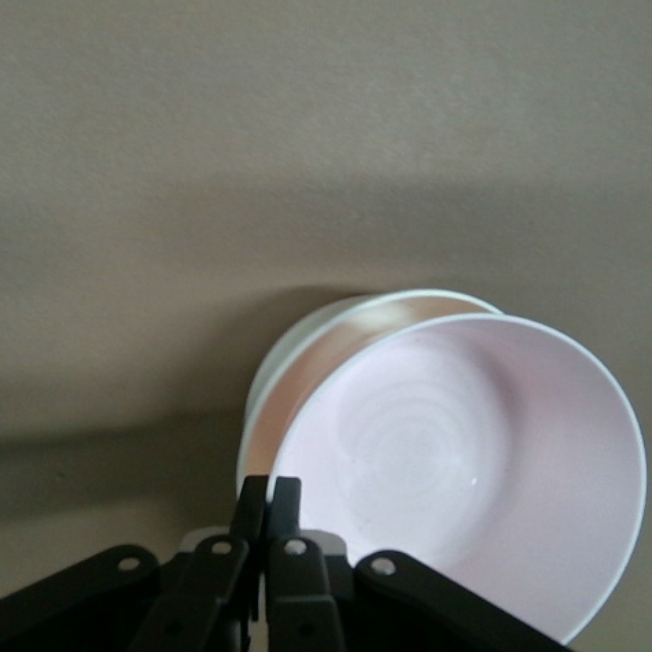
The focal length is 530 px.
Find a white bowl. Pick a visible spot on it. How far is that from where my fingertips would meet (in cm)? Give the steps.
Where the fingertips would meet: pixel (271, 529), depth ≈ 16.4 cm
White bowl: pixel (472, 445), depth ≈ 18.9 cm
Ahead = object depth - fingertip depth = 18.9 - 16.4 = 2.5 cm
Right of the fingertips ≈ 7.0 cm
Down from the fingertips ≈ -2.1 cm
Distance = √(ahead² + right² + down²) = √(2.5² + 7.0² + (-2.1)²) = 7.7 cm
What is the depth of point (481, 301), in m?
0.225
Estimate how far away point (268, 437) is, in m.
0.174
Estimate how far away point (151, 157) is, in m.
0.175
